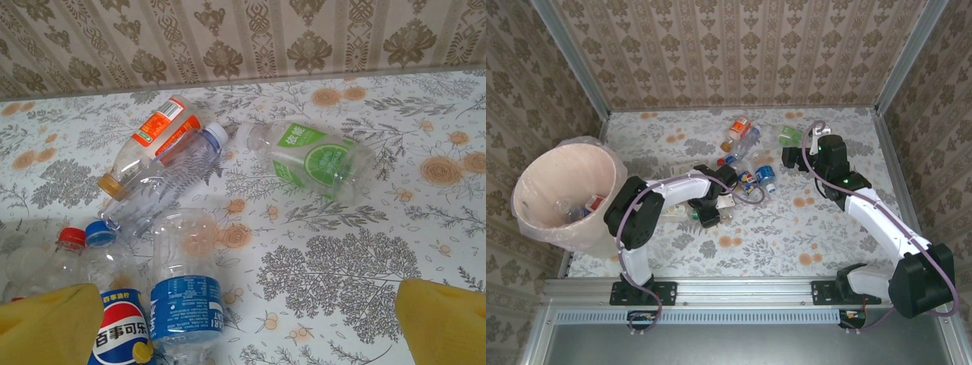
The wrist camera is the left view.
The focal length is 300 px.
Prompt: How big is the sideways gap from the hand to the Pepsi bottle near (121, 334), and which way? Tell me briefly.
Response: 105 mm to the left, approximately.

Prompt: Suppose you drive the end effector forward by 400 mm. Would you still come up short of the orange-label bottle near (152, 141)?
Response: no

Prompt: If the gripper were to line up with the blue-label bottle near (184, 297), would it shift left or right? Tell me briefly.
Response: It's left for the blue-label bottle near (184, 297).

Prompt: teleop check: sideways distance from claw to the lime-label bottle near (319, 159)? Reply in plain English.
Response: 76 mm to the right to line up with the lime-label bottle near (319, 159).

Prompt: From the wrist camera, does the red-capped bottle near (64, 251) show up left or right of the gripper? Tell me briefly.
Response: Pretty sure it's left.

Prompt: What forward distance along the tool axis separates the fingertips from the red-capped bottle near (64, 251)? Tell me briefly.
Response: 204 mm in the pointing direction.

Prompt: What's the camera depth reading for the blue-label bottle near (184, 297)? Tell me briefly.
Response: About 249 mm from the camera.

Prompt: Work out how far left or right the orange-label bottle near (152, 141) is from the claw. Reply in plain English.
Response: Roughly 116 mm to the left for the orange-label bottle near (152, 141).

